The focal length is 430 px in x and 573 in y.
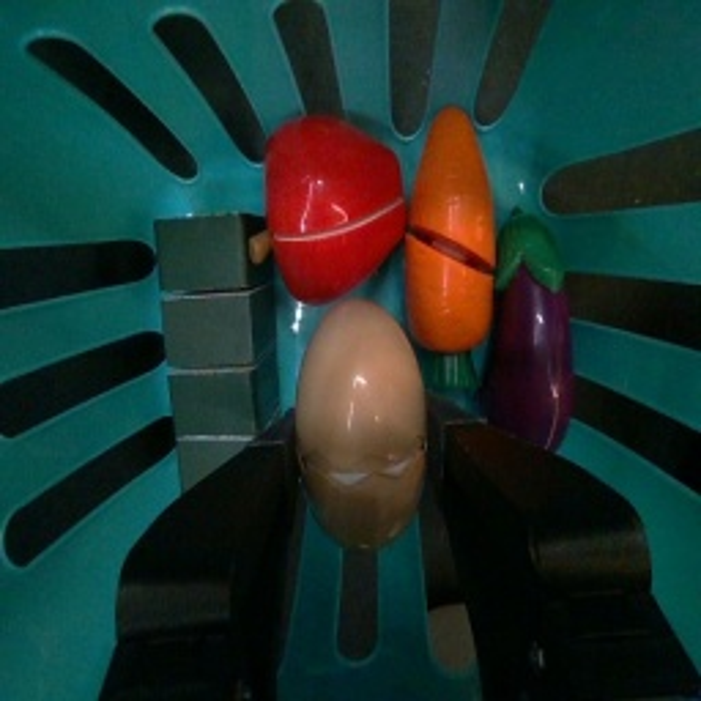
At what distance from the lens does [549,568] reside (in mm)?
71

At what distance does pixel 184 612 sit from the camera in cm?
6.9

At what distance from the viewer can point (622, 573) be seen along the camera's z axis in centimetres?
7.1

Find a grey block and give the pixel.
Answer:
(214,329)

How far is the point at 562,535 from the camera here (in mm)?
72

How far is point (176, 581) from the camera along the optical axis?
0.07 meters

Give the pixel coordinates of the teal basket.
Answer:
(110, 165)

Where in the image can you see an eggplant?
(535, 343)

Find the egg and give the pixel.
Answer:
(365,398)

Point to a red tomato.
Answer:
(335, 209)

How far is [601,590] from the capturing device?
0.234 ft

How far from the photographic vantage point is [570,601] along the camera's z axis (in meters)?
0.07

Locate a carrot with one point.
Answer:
(453, 220)
